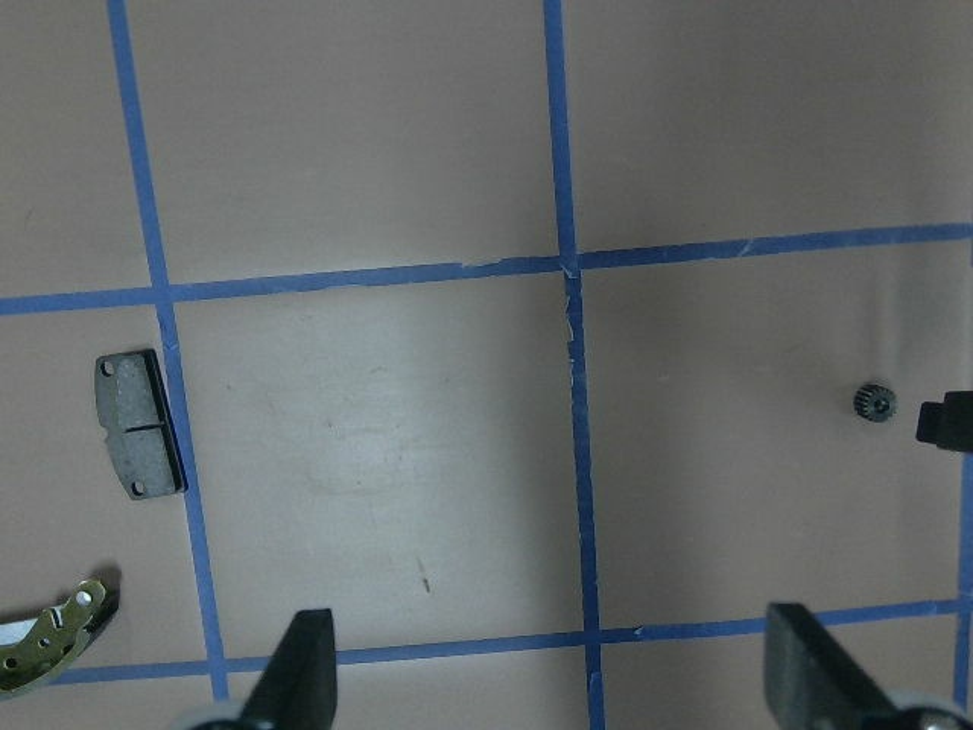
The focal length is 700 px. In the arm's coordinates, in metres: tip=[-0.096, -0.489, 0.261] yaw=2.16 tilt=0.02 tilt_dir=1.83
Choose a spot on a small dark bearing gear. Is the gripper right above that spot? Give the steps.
Small dark bearing gear: pixel (876, 402)
Spot straight below the gripper: (506, 409)
Gap right in the picture ≈ 0.224 m
Gap up in the picture ≈ -0.001 m
Picture right, in the arm's axes = (cos(yaw), sin(yaw)) = (cos(2.16), sin(2.16)) = (-0.556, 0.831)
Picture up, in the arm's axes = (-sin(yaw), cos(yaw)) = (-0.831, -0.556)
Move = gap right · picture right + gap up · picture up = 0.224 · (-0.556, 0.831) + (-0.001) · (-0.831, -0.556) = (-0.124, 0.187) m
Target = tip + move = (-0.096, -0.489) + (-0.124, 0.187) = (-0.220, -0.302) m
Length of the move = √((-0.124)² + 0.187²) = 0.224 m
Lined up (within 0.02 m)? 0.224 ≥ 0.02, so no
